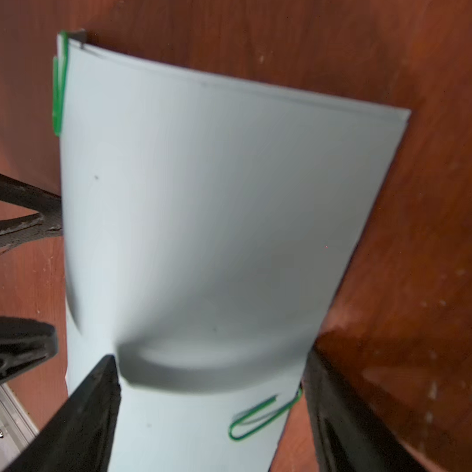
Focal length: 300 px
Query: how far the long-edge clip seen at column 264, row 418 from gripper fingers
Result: Distance is 0.030 m.
